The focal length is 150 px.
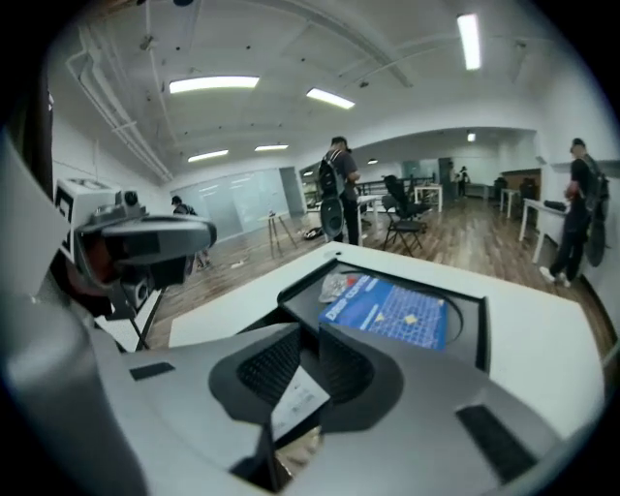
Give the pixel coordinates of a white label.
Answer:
[294, 399]

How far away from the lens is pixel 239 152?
4.492m

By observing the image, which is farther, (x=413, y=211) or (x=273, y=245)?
(x=273, y=245)

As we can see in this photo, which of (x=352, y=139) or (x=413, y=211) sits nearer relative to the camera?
(x=413, y=211)

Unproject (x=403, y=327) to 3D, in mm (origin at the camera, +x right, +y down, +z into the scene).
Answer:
(93, 78, 124)

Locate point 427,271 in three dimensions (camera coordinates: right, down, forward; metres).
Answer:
(0.281, 0.050, 0.300)

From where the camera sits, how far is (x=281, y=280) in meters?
0.395

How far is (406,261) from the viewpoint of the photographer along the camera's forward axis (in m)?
0.362

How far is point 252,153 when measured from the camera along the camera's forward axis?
4755 millimetres

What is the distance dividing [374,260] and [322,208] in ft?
4.686

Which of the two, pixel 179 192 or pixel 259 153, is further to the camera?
pixel 259 153

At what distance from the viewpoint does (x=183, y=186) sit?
3680 millimetres

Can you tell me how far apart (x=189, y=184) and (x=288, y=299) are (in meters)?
5.866

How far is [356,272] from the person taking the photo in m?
0.235

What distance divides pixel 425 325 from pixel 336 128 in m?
5.456

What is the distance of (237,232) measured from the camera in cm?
510.5

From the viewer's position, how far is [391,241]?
219.6 centimetres

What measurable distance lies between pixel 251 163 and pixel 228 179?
1094mm
